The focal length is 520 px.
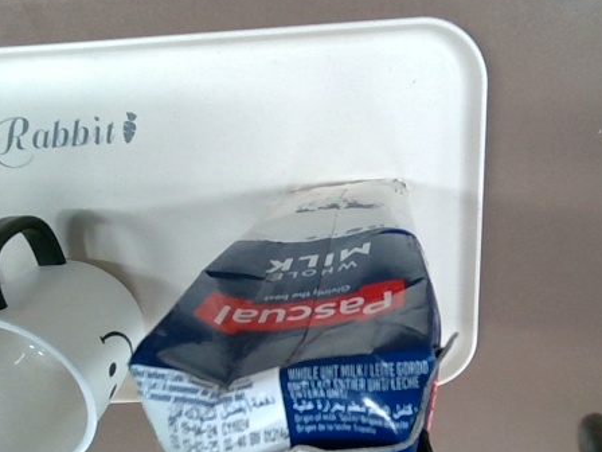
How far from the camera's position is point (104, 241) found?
1.058ft

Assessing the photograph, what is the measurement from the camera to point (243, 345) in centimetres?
11.9

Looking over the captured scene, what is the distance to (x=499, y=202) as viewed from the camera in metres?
0.298

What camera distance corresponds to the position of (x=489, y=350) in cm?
32.9

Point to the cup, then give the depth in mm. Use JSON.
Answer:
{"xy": [26, 369], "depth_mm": 318}

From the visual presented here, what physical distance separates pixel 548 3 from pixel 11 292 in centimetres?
31.1

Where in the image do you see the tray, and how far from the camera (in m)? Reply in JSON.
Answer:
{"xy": [249, 88], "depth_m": 0.286}

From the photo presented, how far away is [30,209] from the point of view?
1.048 feet

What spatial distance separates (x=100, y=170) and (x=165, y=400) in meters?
0.226

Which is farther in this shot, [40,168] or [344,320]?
[40,168]

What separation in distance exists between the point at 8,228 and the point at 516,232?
10.91 inches

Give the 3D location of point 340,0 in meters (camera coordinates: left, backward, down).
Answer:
(-0.021, -0.273, -0.115)

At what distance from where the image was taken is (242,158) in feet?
0.979

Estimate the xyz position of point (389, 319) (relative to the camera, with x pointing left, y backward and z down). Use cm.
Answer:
(-2.0, -11.9, 2.2)

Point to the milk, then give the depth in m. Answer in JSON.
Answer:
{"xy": [303, 343], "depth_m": 0.114}

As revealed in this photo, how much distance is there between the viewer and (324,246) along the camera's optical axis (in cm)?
18.1

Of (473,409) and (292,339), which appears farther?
(473,409)

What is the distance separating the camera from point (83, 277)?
0.305 meters

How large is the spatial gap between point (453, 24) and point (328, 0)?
0.066 metres

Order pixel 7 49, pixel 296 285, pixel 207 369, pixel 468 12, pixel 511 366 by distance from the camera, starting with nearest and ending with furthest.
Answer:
pixel 207 369, pixel 296 285, pixel 468 12, pixel 7 49, pixel 511 366
